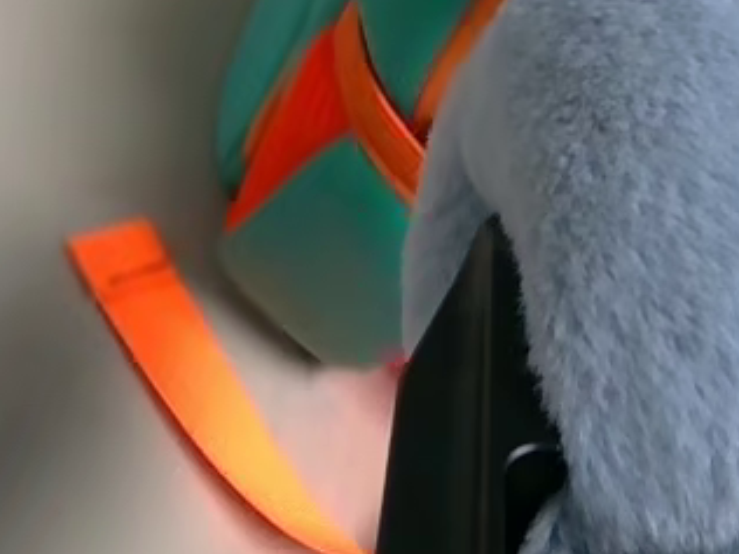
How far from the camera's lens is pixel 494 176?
0.328ft

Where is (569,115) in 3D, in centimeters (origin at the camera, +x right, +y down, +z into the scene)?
(2.0, -1.6, 9.2)

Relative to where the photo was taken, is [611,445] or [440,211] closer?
[611,445]

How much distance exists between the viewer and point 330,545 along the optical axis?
0.28 meters

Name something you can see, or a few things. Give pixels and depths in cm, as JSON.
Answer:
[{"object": "grey charm", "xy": [660, 234], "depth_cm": 8.4}]

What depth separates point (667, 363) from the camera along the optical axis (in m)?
0.08

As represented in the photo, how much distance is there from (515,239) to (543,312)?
1.0 cm

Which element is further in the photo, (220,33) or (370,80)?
(220,33)

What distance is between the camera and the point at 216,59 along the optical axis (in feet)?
1.11

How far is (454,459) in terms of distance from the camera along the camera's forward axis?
0.270ft

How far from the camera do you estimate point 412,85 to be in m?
0.22

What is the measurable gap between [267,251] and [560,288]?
19.1cm

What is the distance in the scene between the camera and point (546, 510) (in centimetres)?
8.3

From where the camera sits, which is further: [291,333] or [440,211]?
[291,333]

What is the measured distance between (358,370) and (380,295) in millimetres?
57

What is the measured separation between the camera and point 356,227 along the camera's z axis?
0.25 metres

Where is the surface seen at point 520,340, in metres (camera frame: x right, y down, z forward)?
(0.015, 0.006, 0.090)
